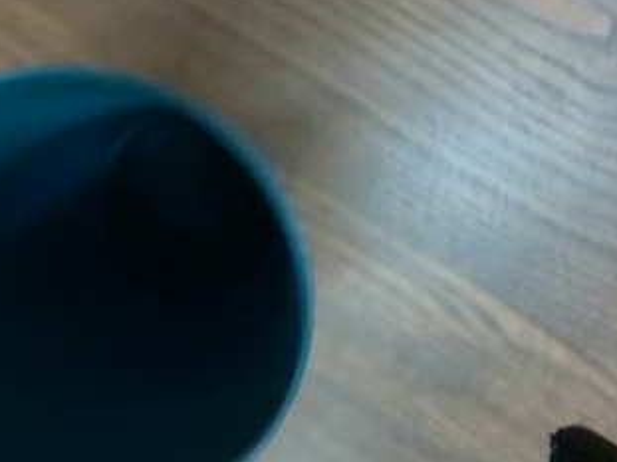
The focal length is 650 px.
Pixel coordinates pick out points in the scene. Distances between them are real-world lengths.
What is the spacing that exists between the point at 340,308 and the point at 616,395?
13.1cm

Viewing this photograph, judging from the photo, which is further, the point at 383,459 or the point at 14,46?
the point at 383,459

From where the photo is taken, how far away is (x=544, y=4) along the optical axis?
0.881 feet

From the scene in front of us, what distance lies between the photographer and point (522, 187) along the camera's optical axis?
0.283m

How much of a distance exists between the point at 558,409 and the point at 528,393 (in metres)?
0.016

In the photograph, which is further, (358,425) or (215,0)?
(358,425)

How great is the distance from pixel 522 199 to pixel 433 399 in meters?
0.098

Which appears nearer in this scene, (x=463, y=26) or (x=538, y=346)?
(x=463, y=26)

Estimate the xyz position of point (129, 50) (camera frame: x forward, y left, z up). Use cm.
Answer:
(26.8, 7.6, 7.7)

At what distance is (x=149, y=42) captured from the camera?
267 mm

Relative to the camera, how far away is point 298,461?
1.002 feet

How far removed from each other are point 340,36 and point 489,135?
0.247ft

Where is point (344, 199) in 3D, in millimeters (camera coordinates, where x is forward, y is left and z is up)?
(282, -15, 14)

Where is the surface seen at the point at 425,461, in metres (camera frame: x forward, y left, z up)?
(0.306, -0.054, -0.107)

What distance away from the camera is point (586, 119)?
27.8 cm

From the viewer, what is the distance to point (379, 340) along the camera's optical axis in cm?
29.5

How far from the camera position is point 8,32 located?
0.869ft

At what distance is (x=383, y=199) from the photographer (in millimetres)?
282

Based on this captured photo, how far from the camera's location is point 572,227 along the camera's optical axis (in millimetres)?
286

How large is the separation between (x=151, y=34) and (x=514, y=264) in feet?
0.608

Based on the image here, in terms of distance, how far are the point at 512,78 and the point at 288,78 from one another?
3.67 inches
